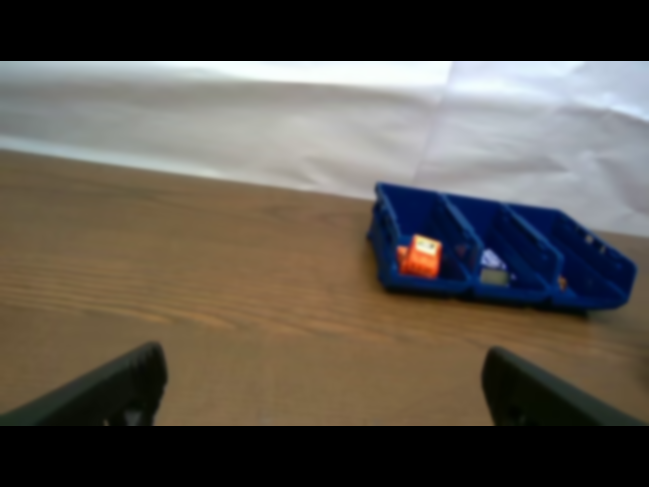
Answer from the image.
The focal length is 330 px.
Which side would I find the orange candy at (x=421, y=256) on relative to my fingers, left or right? Right
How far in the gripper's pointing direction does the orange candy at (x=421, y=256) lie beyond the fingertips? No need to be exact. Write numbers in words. Eleven inches
